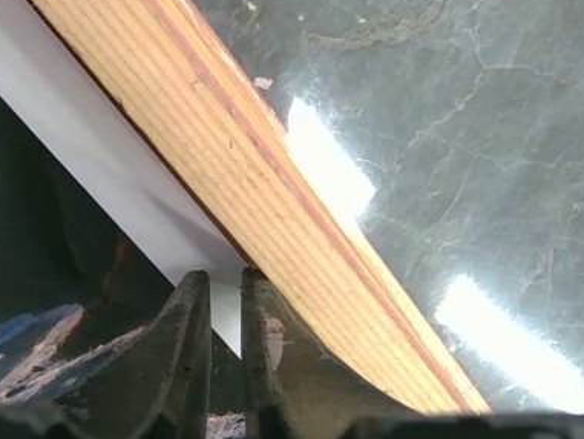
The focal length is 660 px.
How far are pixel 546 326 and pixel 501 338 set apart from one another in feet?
0.04

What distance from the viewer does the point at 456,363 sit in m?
0.18

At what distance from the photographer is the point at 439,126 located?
0.486ft

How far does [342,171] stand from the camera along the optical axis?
14.8cm

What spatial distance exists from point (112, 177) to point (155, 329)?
0.04m

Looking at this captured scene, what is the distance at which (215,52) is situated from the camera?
5.07 inches

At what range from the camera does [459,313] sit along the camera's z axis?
6.85 inches

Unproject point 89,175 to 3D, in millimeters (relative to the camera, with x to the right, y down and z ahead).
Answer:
(-41, -9, 130)

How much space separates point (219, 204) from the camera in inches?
4.99

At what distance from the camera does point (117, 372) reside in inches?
3.42

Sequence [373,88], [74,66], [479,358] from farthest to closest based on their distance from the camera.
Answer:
[479,358] > [373,88] > [74,66]

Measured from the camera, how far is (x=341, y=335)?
0.15 m

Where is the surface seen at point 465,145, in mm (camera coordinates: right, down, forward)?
(38, -17, 152)

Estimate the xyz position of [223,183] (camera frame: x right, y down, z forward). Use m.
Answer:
(-0.013, -0.007, 0.125)

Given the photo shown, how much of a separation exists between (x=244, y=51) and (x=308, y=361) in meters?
0.07

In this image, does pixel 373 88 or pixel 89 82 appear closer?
pixel 89 82

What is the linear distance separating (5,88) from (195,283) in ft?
0.17

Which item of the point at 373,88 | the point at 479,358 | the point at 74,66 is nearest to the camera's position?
the point at 74,66

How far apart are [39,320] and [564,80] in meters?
0.13

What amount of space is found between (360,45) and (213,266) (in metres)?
0.06

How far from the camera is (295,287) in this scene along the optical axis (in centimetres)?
13.8

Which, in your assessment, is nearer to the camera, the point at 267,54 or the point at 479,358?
the point at 267,54

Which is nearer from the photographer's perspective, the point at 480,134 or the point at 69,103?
the point at 69,103
